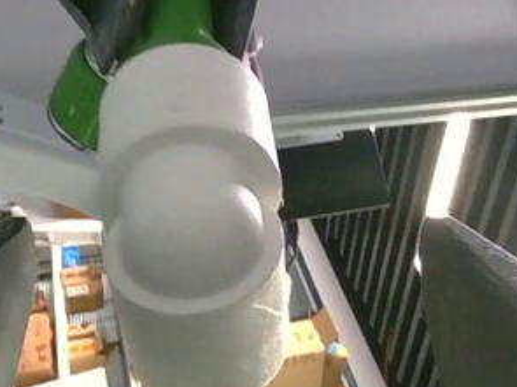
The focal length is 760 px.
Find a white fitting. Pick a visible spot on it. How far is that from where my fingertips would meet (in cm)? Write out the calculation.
Where the fingertips would meet: at (225, 230), depth ≈ 14.9 cm
White fitting: at (188, 168), depth ≈ 13.4 cm
Ahead = object depth - fingertip depth = 13.4 - 14.9 = -1.5 cm
Right of the fingertips ≈ -0.6 cm
Down from the fingertips ≈ -1.3 cm
Total distance = √(ahead² + right² + down²) = √((-1.5)² + (-0.6)² + (-1.3)²) = 2.1 cm
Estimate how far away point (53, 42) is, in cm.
80.7
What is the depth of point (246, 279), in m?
0.127
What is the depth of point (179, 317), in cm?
12.8
